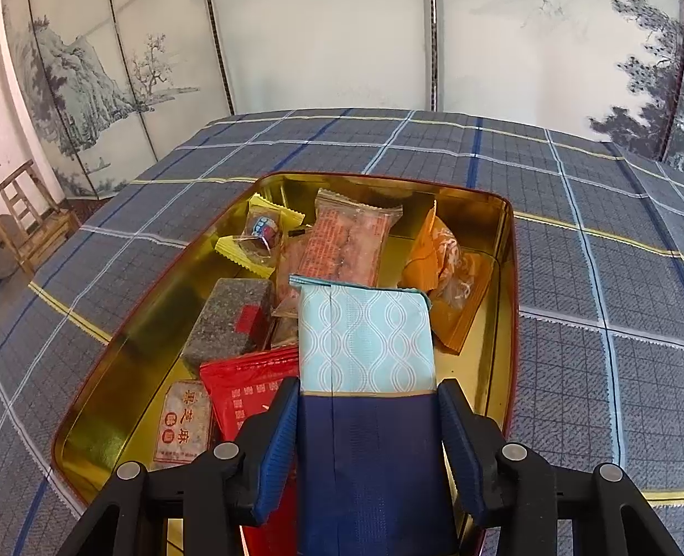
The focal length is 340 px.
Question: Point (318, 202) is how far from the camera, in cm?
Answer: Point (318, 202) sits 21.9 centimetres from the camera.

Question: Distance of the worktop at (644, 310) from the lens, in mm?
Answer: Relative to the camera, the worktop at (644, 310) sits at a depth of 170 millimetres.

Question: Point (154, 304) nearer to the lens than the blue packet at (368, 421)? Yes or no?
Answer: No

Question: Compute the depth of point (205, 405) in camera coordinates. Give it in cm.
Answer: Point (205, 405) lies at roughly 14.0 centimetres from the camera.

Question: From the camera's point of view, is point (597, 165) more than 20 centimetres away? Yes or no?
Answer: Yes

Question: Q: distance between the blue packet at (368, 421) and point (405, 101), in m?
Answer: distance from the blue packet at (368, 421) to point (405, 101) is roughly 0.669 metres

